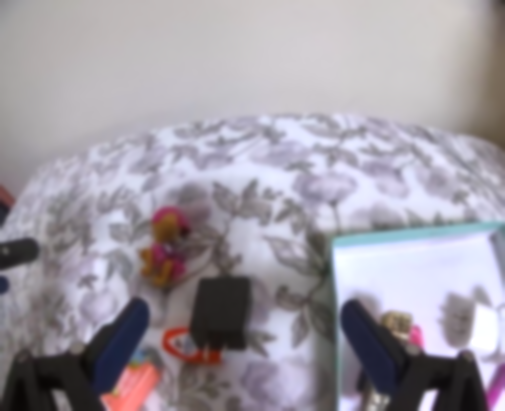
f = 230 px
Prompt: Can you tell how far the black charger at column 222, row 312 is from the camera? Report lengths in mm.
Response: 142

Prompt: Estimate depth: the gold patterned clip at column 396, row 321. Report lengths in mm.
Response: 114

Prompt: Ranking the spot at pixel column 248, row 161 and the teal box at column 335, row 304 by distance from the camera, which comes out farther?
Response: spot at pixel column 248, row 161

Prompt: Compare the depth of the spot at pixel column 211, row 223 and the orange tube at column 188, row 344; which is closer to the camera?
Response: orange tube at column 188, row 344

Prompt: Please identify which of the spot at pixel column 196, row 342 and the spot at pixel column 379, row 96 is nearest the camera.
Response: spot at pixel column 196, row 342

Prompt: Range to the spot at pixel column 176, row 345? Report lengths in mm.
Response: 148

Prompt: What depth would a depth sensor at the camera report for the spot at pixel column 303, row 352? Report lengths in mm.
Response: 146

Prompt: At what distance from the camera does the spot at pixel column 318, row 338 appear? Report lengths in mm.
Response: 151

